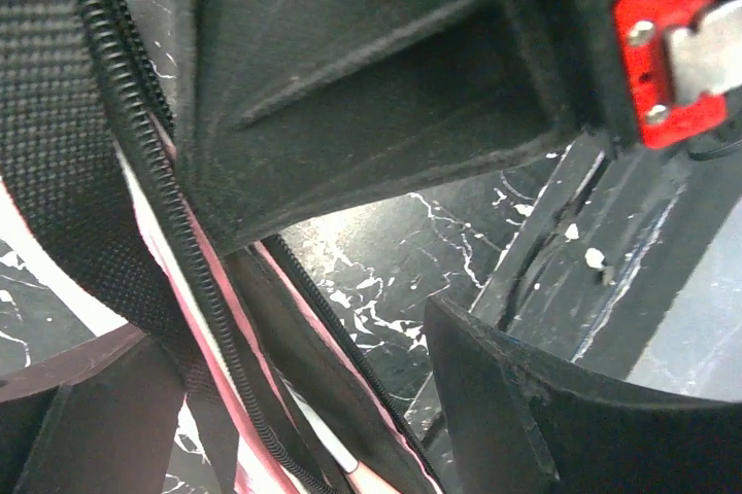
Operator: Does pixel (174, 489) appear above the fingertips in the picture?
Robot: No.
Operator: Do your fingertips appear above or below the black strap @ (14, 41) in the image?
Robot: The fingertips appear below the black strap @ (14, 41) in the image.
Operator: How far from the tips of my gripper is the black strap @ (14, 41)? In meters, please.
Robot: Right now, the black strap @ (14, 41) is 0.107 m from the gripper tips.
